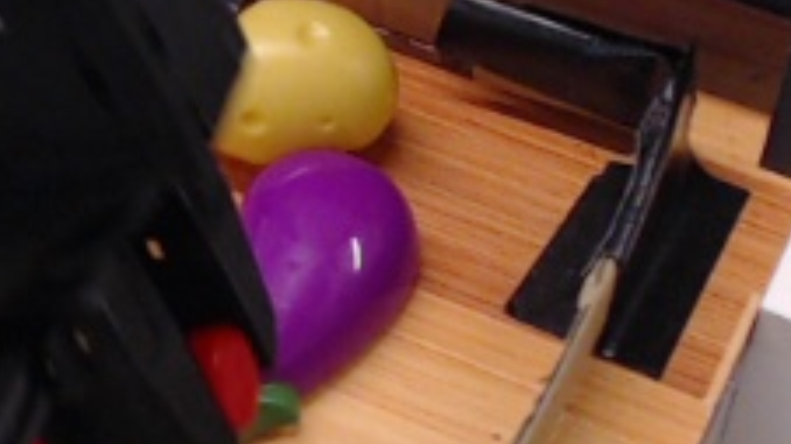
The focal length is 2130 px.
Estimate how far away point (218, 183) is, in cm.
33.6
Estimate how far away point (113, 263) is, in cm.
30.8
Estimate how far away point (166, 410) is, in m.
0.314
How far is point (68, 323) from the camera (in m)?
0.301
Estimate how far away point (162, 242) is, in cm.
33.7
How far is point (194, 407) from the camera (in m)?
0.322
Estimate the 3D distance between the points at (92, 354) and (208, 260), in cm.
3.9
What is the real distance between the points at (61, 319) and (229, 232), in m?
0.046
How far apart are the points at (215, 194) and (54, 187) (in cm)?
4.5
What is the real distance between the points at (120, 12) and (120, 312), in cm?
5.3
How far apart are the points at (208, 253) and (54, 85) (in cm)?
6.3
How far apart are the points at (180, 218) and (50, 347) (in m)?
0.037
